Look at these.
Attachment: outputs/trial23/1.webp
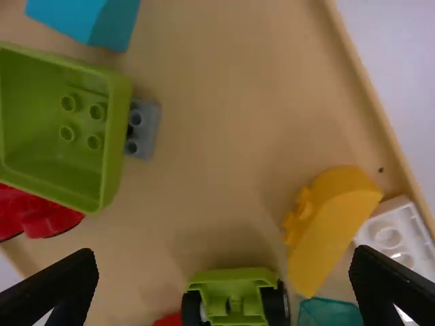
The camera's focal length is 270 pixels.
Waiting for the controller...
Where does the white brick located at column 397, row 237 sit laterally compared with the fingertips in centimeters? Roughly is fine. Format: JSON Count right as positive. {"right_cm": 9}
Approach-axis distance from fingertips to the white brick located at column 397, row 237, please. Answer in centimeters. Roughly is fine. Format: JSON {"estimate_cm": 3}
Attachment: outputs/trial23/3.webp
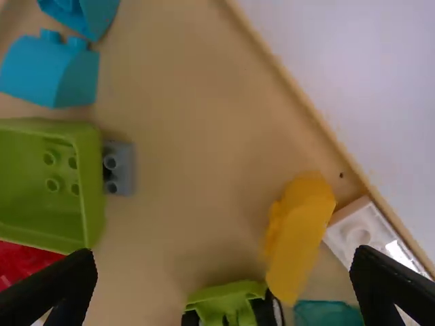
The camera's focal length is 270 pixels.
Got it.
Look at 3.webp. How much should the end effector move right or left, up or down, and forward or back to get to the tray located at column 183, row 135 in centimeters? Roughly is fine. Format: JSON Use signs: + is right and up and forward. {"right_cm": -2, "up_cm": 2, "forward_cm": 8}
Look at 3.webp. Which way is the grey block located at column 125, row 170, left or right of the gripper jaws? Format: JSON {"estimate": "left"}
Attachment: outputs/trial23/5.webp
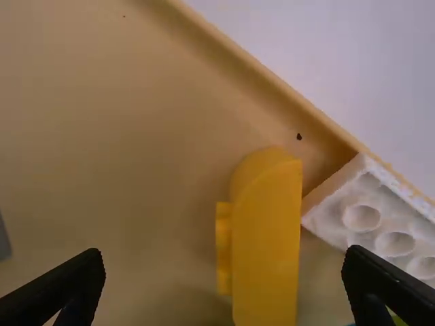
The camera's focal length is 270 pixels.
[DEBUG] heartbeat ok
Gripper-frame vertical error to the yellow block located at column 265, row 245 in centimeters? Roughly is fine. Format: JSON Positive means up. {"up_cm": 2}
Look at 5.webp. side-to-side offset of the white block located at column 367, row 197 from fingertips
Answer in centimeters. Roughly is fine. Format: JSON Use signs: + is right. {"right_cm": 5}
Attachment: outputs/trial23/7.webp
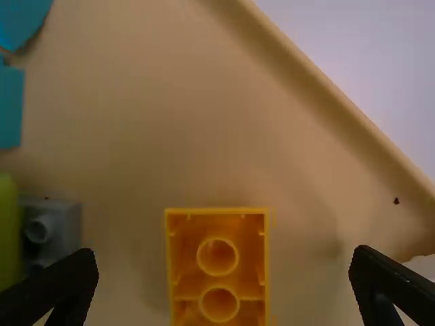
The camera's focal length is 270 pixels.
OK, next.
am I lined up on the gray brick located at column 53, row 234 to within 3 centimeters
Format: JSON {"estimate": false}
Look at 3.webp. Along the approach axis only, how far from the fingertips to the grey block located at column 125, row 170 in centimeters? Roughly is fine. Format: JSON {"estimate_cm": 7}
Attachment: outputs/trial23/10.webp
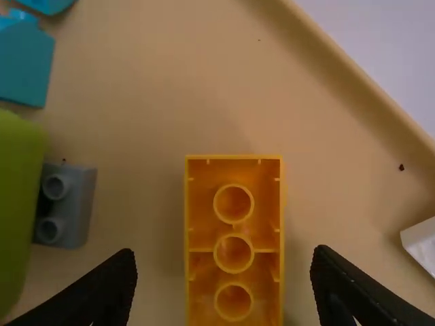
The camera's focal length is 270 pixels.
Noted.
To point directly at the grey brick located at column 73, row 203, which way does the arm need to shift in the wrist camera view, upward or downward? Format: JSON {"estimate": "up"}
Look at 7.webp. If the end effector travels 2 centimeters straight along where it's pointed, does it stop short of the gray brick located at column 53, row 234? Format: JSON {"estimate": false}
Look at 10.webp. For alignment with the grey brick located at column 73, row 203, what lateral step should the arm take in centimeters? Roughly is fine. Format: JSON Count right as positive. {"right_cm": -6}
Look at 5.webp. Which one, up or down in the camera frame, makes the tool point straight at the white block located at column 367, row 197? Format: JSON {"estimate": "up"}
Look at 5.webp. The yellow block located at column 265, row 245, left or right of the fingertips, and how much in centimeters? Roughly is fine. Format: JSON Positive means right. {"right_cm": 1}
